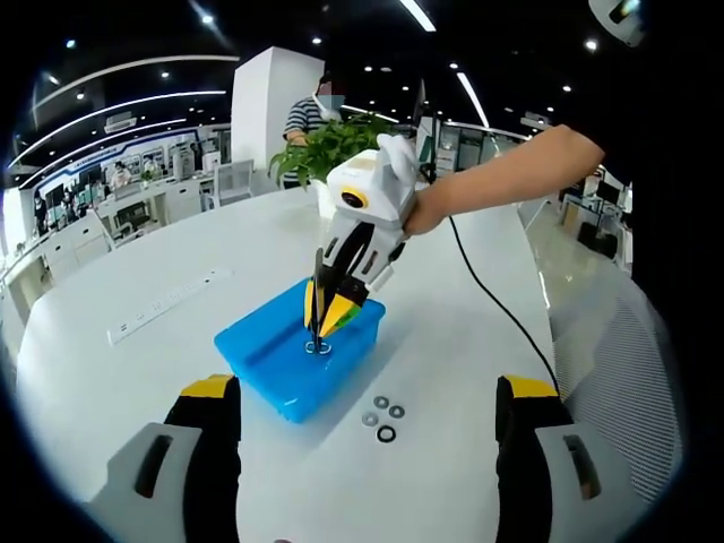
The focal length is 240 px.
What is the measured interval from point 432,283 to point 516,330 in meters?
0.179

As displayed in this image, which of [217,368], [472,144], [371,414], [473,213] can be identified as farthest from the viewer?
[472,144]

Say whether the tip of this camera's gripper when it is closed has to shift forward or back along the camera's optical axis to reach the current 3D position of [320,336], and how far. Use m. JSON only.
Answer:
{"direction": "forward", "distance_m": 0.112}

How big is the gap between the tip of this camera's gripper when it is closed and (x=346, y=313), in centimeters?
11.2

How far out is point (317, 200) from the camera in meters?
0.977

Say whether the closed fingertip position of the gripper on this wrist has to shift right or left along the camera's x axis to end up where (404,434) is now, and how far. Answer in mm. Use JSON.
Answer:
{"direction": "right", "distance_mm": 33}

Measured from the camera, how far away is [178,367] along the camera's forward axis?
0.704 feet

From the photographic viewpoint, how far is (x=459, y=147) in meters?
5.343

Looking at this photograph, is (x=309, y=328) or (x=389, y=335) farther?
(x=389, y=335)

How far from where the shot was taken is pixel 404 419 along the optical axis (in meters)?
0.202

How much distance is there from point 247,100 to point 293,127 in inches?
90.14

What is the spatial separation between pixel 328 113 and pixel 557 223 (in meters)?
5.844

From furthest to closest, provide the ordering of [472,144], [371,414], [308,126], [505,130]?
[472,144]
[505,130]
[308,126]
[371,414]

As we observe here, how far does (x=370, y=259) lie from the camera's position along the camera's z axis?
234 millimetres

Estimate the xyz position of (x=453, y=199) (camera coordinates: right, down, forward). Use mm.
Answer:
(101, -84, 257)

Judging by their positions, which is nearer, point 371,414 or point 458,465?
point 458,465

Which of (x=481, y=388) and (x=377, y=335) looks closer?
(x=481, y=388)

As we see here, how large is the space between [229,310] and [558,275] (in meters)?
3.348

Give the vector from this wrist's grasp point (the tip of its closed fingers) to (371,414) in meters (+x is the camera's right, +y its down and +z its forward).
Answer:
(0.002, 0.083, 0.091)

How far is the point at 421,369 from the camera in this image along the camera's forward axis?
0.261m

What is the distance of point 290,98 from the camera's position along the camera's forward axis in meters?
2.547

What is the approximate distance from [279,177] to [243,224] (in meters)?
0.214

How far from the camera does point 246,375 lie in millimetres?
184

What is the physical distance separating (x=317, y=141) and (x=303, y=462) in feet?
2.273

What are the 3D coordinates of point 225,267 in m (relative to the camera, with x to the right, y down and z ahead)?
(-0.294, -0.009, 0.439)

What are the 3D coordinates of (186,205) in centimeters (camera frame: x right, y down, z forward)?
(-187.6, -69.3, 189.6)

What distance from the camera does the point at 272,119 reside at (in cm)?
249.2
